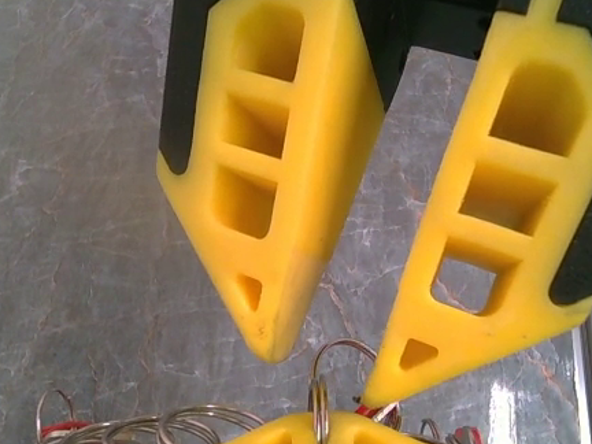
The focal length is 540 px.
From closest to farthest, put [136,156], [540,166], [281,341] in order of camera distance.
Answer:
[540,166], [281,341], [136,156]

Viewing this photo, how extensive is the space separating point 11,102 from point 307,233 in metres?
0.345

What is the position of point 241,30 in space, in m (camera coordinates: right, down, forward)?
(-0.008, -0.028, 0.080)

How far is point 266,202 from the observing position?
95mm

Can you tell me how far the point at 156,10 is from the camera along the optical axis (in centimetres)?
43.0

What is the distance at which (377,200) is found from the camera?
33.2 centimetres

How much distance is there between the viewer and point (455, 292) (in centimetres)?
29.6

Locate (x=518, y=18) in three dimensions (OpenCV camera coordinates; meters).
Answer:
(0.027, -0.025, 0.065)

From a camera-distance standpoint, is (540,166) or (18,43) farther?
(18,43)

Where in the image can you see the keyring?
(318, 396)

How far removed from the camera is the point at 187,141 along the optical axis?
86 millimetres

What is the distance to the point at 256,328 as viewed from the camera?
0.089 metres

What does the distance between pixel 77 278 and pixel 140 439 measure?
10.1 cm

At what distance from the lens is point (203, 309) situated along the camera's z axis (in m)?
0.284

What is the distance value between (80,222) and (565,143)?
0.290 metres

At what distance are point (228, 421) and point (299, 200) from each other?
0.641 ft

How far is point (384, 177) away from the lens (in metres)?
0.343

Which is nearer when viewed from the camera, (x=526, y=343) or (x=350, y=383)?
(x=526, y=343)
